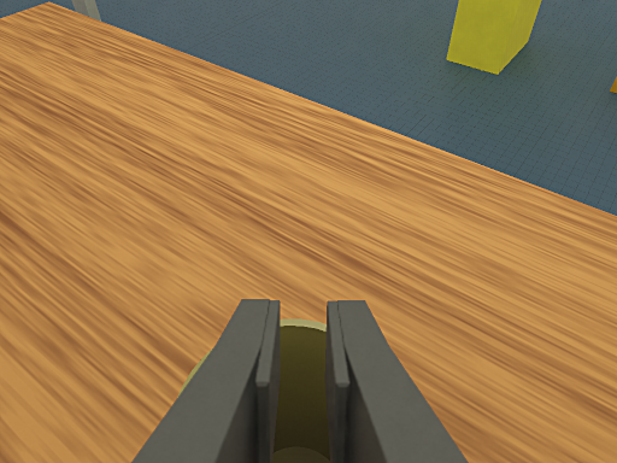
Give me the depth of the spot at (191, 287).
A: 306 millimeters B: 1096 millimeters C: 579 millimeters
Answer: A
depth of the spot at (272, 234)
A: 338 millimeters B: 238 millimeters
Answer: A
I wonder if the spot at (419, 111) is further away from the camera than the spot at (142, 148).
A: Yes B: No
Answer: A
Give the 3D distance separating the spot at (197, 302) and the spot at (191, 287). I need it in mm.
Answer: 13 millimeters
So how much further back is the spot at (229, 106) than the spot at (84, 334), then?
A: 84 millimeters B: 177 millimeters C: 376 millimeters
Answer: B
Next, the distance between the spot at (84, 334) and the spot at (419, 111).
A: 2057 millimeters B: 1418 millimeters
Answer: A
